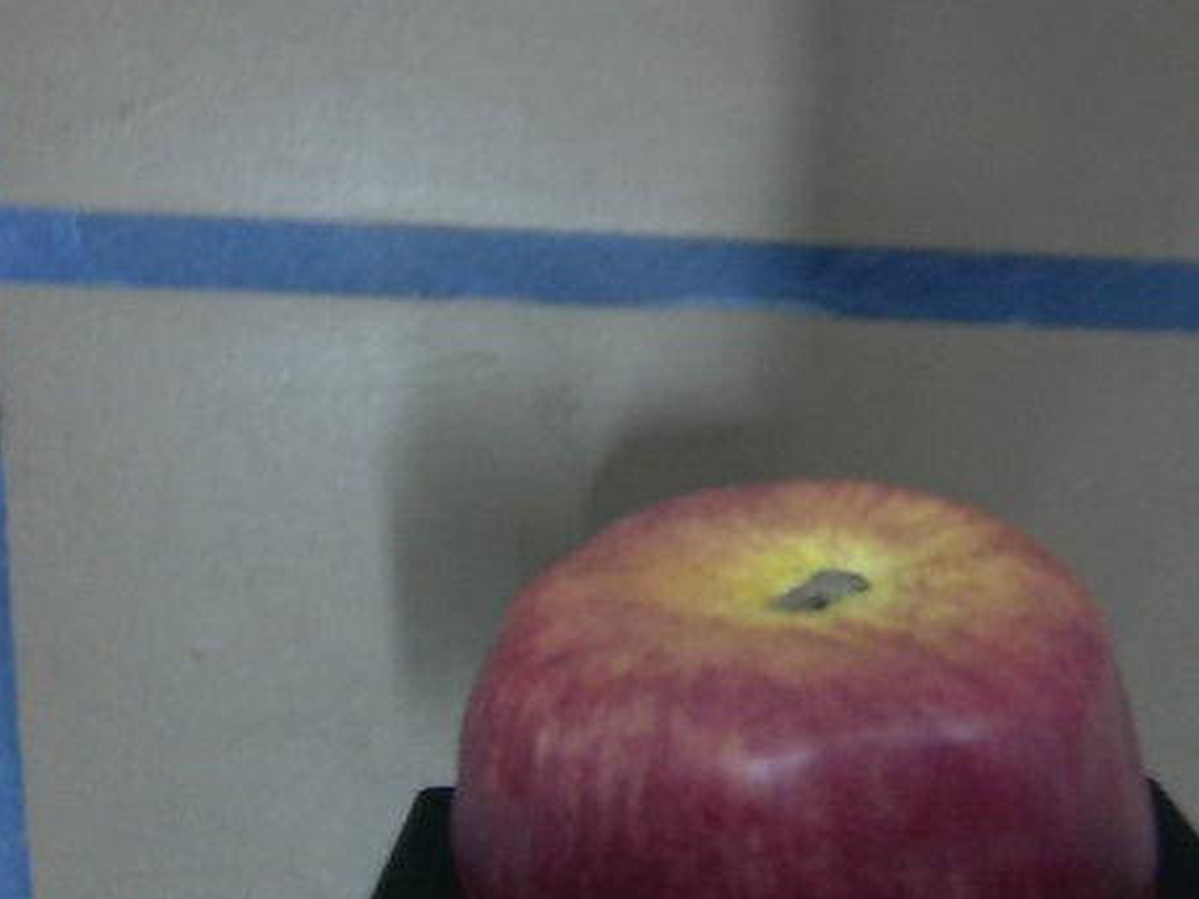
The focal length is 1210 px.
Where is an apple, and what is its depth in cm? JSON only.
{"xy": [798, 746], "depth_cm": 11.9}
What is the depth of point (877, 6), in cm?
15.3
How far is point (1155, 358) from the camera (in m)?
0.166
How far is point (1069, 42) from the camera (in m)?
0.155
